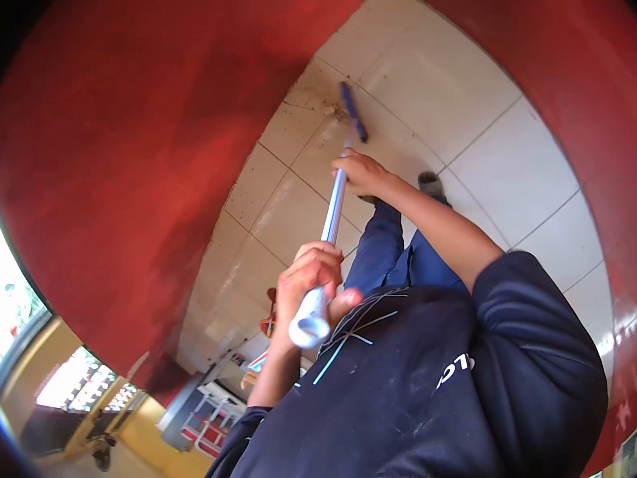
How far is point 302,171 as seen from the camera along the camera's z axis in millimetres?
1342

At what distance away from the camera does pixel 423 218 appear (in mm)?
382

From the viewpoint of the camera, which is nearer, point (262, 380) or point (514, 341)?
point (514, 341)

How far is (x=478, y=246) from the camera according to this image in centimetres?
32.4

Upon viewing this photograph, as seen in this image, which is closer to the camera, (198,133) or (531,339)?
(531,339)

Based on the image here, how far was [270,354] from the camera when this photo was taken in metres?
0.286

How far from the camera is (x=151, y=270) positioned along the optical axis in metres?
1.204

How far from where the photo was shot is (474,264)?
1.080 ft

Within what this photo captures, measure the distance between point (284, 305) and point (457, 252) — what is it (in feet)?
0.923

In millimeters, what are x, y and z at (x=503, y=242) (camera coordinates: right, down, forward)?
(978, 14, 1029)

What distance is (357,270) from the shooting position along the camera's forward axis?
69.7cm

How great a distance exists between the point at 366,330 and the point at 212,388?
9.468 feet

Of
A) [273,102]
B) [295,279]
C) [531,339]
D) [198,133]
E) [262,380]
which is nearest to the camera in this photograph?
[531,339]

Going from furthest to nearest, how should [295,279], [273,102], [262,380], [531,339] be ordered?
[273,102] → [262,380] → [295,279] → [531,339]

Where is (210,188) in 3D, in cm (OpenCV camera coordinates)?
(-65.1, -29.9, 134.5)

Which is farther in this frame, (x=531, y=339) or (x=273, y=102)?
(x=273, y=102)

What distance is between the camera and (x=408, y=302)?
0.309m

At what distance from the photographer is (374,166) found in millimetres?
443

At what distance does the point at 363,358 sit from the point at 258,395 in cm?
19.1

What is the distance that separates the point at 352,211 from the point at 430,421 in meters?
1.199

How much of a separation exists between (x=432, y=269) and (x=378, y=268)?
209 mm

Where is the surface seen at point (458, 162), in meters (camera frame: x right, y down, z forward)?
(0.662, -0.374, 0.995)

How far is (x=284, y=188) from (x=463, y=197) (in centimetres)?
356.8
